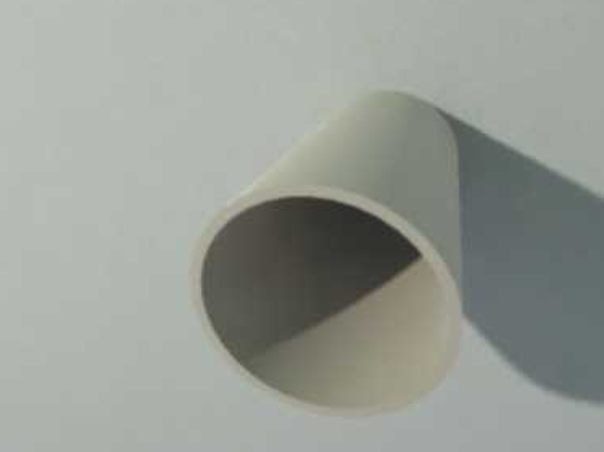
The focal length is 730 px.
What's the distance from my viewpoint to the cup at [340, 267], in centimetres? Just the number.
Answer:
24
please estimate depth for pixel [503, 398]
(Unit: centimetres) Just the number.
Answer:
29
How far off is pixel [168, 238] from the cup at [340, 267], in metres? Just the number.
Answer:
0.09
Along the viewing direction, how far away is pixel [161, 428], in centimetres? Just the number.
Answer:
36
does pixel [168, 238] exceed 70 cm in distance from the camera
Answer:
nope
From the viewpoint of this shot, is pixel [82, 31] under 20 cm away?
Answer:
nope
